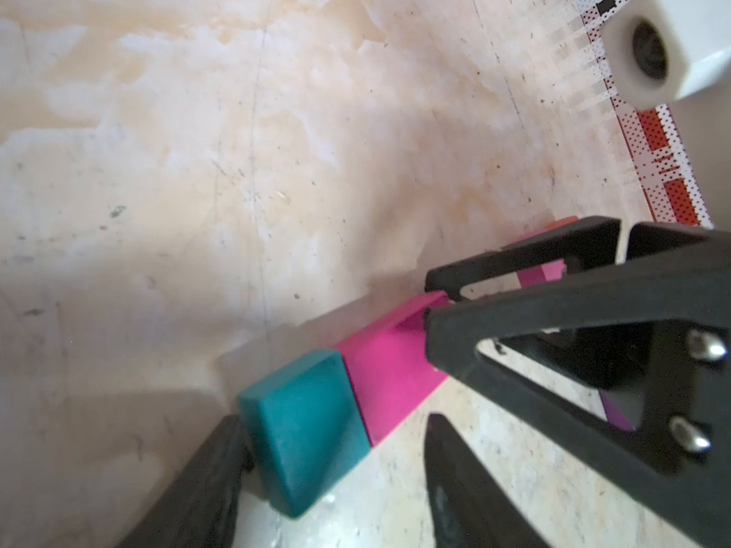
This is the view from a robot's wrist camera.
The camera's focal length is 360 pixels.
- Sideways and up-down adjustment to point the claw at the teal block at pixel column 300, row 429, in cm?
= 0.8 left, 0.1 up
